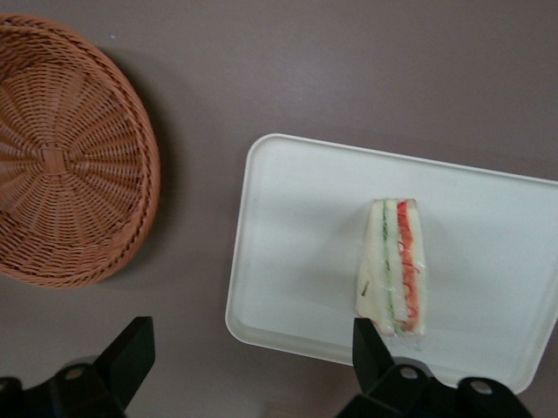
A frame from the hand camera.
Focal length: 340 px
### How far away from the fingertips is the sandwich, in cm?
approximately 21.3 centimeters

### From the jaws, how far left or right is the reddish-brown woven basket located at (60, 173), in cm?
25.2 centimeters left

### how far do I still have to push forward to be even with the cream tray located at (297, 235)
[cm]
approximately 24.0 centimeters

